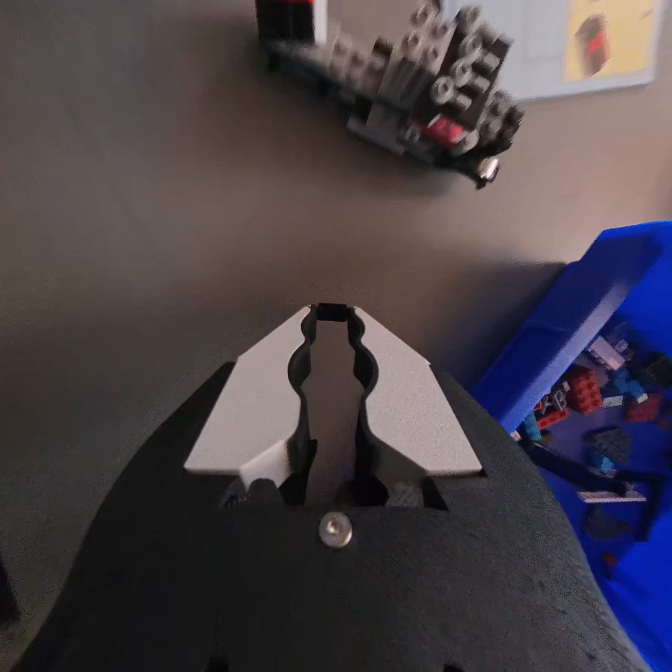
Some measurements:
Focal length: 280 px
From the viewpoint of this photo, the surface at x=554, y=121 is 16.1 cm away.
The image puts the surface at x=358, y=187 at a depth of 15.5 cm.
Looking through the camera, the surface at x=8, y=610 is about 19.3 cm away.
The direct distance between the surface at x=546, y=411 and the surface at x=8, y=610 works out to 40.4 cm.
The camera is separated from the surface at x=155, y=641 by 3.9 cm.
